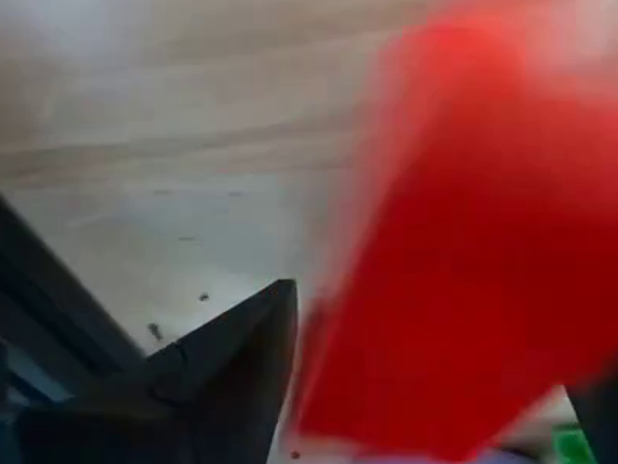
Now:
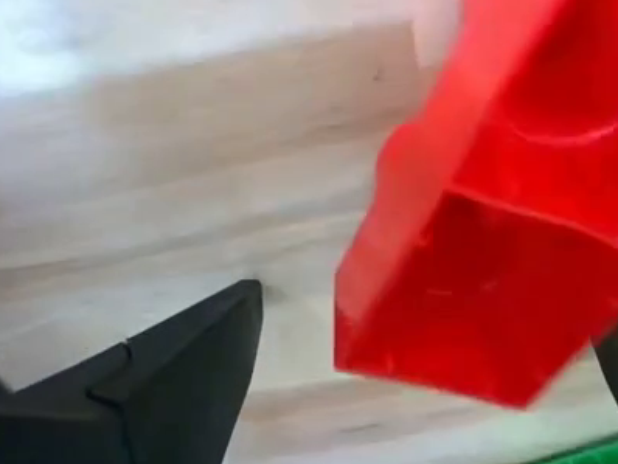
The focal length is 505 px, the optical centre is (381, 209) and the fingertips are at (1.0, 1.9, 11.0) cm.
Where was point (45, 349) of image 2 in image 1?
[114, 242]
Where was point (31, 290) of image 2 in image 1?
[98, 174]
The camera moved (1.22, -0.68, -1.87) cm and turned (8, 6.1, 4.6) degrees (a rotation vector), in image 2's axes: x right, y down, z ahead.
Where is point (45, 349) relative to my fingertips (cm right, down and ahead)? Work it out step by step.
Match in image 1: (114, 242)
Lens distortion: small
Without the rotation = (114, 242) rotated by (-8, -6.1, -4.6) degrees = (40, 344)
Shift in x = 40 - 45 = -5 px, too small to triangulate
Depth: about 12.0 cm
Right of the camera = (x - centre x) * depth / focal length = (45 - 381) * 12.0 / 505 = -8.0 cm
Down from the camera = (y - centre y) * depth / focal length = (349 - 209) * 12.0 / 505 = 3.3 cm
Offset = (right, down, depth) - fingertips = (-8.0, 3.3, 12.0) - (1.0, 1.9, 11.0) = (-9.0, 1.4, 1.0) cm
If I closed now, would that point be between the fingertips? no
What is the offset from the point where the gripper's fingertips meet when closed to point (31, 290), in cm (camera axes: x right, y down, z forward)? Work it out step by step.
Match in image 1: (98, 174)
Lens distortion: small, but the point shifts too little to triangulate reliably
Depth: about 10.9 cm
Right of the camera: about -7.7 cm
Down from the camera: about 1.8 cm
Offset = (right, down, depth) - fingertips = (-7.7, 1.8, 10.9) - (1.0, 1.9, 11.0) = (-8.7, -0.1, -0.1) cm
If I closed now, would that point be between the fingertips? no
